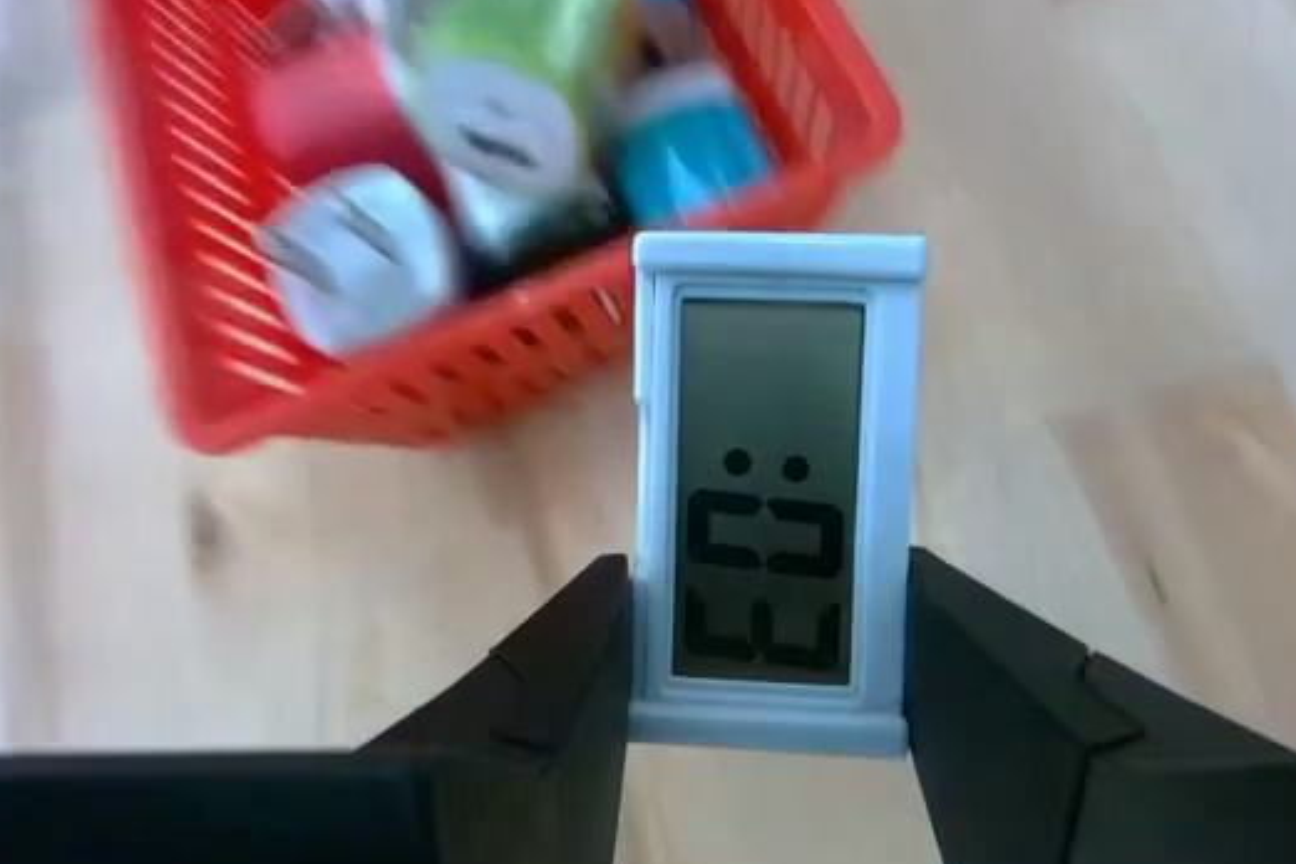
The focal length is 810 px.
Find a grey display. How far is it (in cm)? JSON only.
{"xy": [773, 351], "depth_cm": 9.0}
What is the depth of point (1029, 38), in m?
0.172
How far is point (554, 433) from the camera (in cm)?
16.1
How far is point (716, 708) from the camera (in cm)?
8.8
